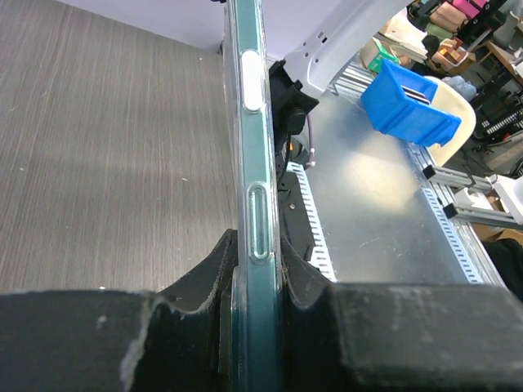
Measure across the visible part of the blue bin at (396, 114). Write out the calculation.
True size ≈ 24.8 cm
Opposite edges: (368, 87), (455, 131)
Size in pixels = √((455 - 368)² + (131 - 87)²) = 97 px
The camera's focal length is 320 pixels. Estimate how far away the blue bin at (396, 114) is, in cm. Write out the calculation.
Distance from the camera = focal length · true size / size in pixels = 320 · 24.8 / 97 = 81.8 cm
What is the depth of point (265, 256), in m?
0.080
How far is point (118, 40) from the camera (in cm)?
57.0
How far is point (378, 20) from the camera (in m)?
0.394
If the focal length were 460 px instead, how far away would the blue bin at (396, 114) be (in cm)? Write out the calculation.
Distance from the camera = focal length · true size / size in pixels = 460 · 24.8 / 97 = 117.6 cm
